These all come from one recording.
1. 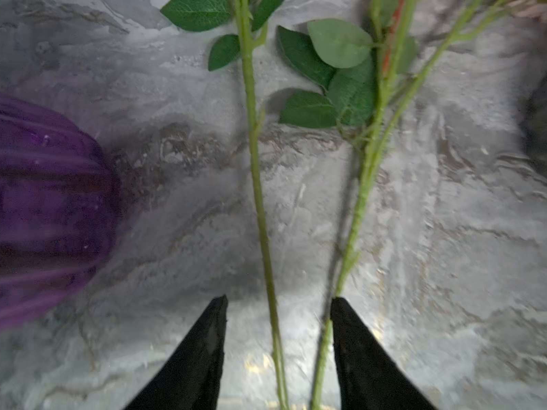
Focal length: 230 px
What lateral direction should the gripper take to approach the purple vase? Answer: left
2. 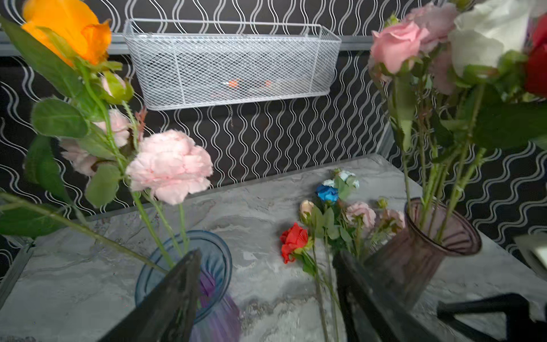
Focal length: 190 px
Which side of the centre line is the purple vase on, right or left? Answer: right
